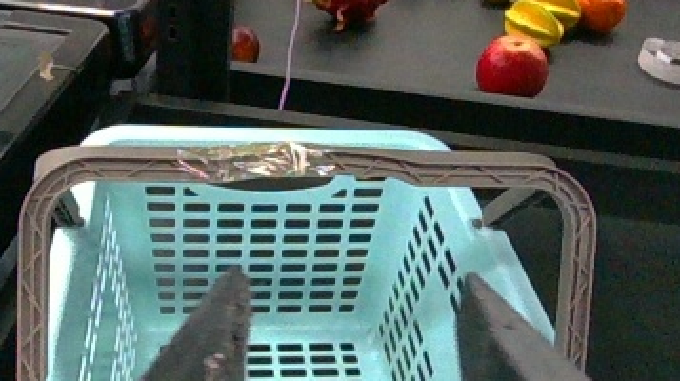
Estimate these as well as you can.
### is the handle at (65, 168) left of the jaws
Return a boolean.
True

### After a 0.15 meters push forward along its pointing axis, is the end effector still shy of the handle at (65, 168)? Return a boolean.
True

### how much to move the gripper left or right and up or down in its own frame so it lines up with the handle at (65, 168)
Left 0.111 meters and down 0.125 meters

